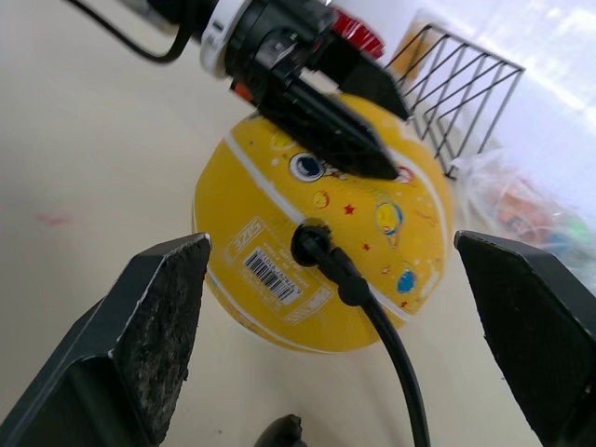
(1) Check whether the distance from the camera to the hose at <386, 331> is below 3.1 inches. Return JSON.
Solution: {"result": false}
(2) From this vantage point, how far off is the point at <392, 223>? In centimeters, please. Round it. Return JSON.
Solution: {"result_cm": 19}
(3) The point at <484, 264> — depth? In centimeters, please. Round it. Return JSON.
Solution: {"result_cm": 9}
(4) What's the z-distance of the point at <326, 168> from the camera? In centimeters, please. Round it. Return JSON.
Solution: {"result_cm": 19}
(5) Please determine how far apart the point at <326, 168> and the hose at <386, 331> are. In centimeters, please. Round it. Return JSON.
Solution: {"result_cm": 9}
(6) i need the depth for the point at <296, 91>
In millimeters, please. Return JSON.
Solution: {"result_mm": 174}
